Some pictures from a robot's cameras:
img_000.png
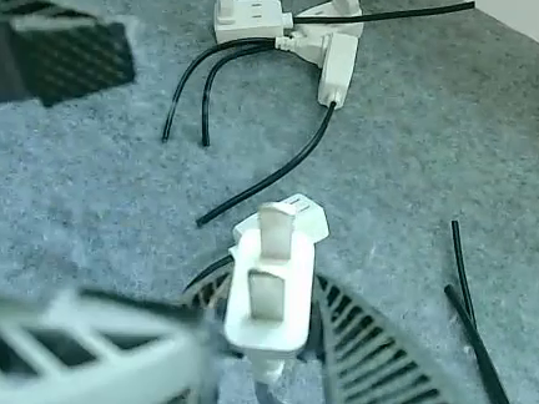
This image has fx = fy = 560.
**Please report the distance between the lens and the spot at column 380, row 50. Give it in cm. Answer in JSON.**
{"result_cm": 42.8}

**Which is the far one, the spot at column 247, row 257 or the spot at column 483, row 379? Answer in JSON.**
{"result": "spot at column 483, row 379"}

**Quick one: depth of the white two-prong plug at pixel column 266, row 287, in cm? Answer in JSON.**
{"result_cm": 10.6}

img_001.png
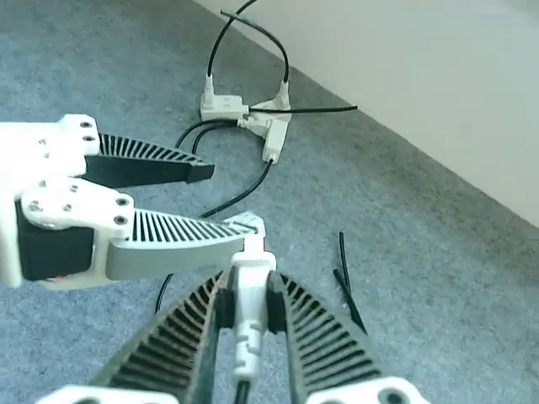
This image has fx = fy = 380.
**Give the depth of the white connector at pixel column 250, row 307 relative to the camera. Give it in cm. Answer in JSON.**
{"result_cm": 11.8}

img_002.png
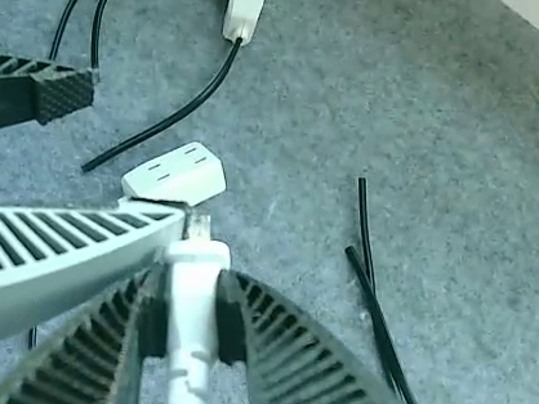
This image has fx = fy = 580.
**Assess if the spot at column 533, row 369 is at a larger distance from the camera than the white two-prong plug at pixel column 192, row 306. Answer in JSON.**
{"result": true}

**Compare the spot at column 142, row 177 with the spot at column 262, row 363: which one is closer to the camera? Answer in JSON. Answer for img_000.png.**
{"result": "spot at column 262, row 363"}

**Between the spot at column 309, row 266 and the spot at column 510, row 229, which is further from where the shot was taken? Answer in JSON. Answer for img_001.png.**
{"result": "spot at column 510, row 229"}

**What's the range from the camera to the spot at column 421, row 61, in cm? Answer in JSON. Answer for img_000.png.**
{"result_cm": 42.7}

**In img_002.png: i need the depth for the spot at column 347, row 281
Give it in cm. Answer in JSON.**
{"result_cm": 32.8}

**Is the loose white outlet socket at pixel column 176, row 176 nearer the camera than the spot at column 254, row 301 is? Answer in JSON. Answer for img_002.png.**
{"result": false}

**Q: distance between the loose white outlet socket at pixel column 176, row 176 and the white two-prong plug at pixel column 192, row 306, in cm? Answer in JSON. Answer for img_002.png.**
{"result_cm": 17.8}

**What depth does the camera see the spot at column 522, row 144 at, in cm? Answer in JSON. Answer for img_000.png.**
{"result_cm": 39.7}

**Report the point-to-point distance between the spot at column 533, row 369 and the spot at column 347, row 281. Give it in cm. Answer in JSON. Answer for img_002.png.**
{"result_cm": 11.5}

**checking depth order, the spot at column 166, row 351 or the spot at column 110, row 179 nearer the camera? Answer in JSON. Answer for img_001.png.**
{"result": "spot at column 166, row 351"}

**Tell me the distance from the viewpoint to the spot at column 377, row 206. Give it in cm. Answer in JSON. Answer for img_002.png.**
{"result_cm": 35.1}

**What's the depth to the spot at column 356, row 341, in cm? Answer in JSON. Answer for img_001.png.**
{"result_cm": 9.0}

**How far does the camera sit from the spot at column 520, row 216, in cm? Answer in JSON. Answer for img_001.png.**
{"result_cm": 50.3}

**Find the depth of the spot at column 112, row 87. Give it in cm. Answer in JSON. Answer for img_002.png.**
{"result_cm": 33.0}

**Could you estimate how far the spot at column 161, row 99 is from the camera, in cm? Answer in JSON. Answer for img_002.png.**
{"result_cm": 33.7}

